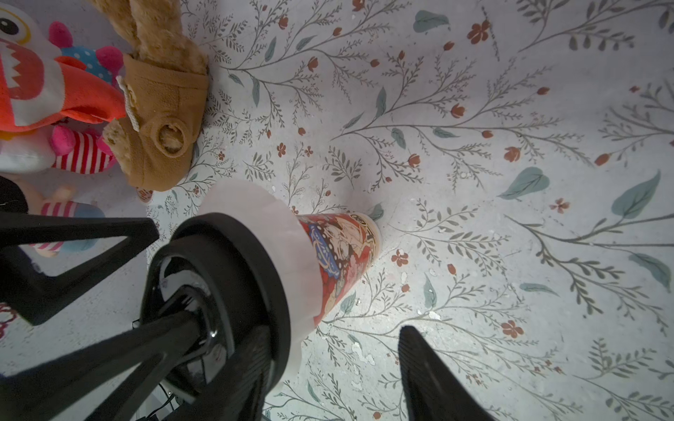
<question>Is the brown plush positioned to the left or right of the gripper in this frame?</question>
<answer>left</answer>
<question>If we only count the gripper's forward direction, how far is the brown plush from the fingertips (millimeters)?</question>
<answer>approximately 294 mm</answer>
